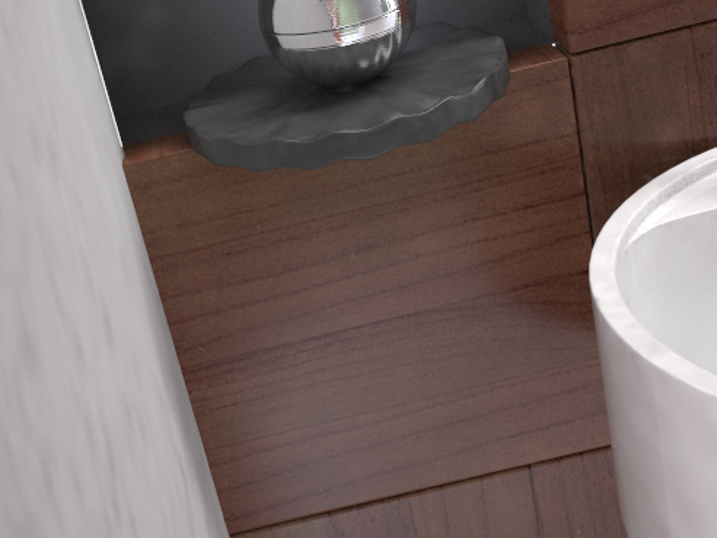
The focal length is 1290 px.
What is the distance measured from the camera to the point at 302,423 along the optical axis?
98cm

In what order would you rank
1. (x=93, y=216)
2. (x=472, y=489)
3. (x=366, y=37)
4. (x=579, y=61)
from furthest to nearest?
1. (x=472, y=489)
2. (x=579, y=61)
3. (x=366, y=37)
4. (x=93, y=216)

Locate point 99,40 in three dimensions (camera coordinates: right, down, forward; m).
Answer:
(-0.19, -0.17, 0.95)

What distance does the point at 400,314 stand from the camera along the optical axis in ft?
3.12

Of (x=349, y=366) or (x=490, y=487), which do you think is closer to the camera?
(x=349, y=366)

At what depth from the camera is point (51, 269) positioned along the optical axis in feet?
1.72

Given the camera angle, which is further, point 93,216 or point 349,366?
point 349,366

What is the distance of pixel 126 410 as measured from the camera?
634mm

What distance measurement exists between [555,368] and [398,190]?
0.63 ft

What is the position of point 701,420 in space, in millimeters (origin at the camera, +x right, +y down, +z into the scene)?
(172, 76, 667)

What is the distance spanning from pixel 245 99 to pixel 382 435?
11.3 inches

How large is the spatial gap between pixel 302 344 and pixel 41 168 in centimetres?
42

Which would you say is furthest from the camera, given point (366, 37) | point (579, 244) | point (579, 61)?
point (579, 244)

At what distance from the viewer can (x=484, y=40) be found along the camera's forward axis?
88 centimetres

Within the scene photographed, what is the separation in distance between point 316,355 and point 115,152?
22 centimetres

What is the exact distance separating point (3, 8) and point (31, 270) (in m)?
0.14

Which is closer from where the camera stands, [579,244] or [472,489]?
[579,244]

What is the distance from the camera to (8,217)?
46cm

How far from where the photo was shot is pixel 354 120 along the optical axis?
0.79 meters

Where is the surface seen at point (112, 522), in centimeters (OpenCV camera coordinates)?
(-10, 10, 53)

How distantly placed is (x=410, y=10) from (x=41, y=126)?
0.31 metres

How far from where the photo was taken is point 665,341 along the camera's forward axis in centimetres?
89

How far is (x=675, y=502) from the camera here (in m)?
0.72
